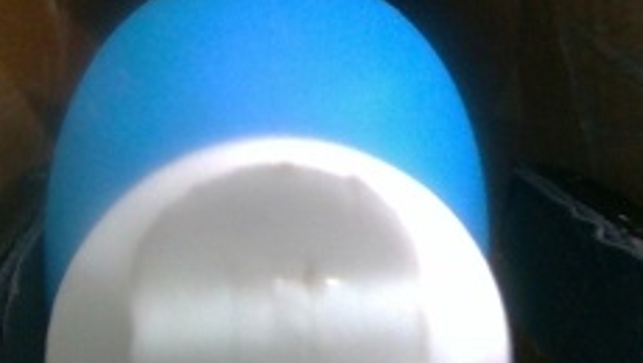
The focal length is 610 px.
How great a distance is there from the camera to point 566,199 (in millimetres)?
84

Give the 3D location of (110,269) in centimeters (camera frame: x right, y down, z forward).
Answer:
(-2.1, 0.9, 5.8)

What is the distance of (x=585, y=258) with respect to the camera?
79 millimetres

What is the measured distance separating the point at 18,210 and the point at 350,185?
0.139ft

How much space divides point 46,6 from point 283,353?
0.10 meters

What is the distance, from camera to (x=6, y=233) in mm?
67

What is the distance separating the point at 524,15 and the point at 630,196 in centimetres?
4.5

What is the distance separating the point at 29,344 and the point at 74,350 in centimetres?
1.2

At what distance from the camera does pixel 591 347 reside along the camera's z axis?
3.16 inches

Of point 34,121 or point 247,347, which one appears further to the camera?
point 34,121

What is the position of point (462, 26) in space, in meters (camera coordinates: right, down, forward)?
(0.031, -0.035, 0.138)

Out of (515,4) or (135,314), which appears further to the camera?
(515,4)

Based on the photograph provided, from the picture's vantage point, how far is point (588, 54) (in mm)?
97

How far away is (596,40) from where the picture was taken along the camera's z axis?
0.312ft

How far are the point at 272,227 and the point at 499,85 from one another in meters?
0.08

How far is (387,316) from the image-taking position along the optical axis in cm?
6.0

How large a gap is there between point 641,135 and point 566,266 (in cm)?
2.1

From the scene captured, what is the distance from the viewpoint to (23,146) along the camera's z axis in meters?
0.10

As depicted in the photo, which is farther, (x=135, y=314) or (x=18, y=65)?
(x=18, y=65)

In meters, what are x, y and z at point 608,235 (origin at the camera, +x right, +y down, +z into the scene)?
(0.033, 0.006, 0.076)

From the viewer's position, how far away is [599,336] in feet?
0.26
